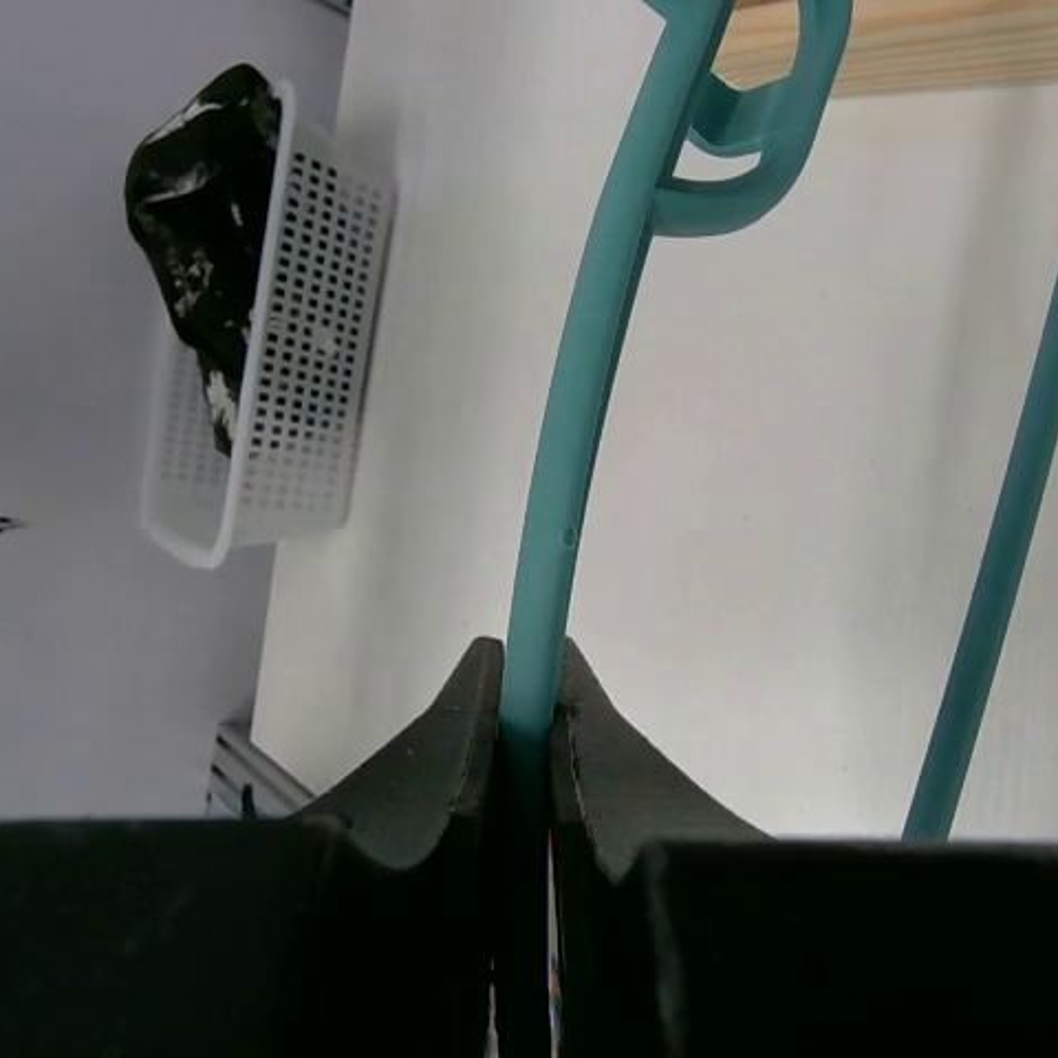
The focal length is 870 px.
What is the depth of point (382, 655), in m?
0.616
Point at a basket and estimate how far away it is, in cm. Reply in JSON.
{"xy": [281, 486], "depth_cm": 61.9}
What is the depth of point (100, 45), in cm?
72.9
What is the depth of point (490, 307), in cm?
55.1
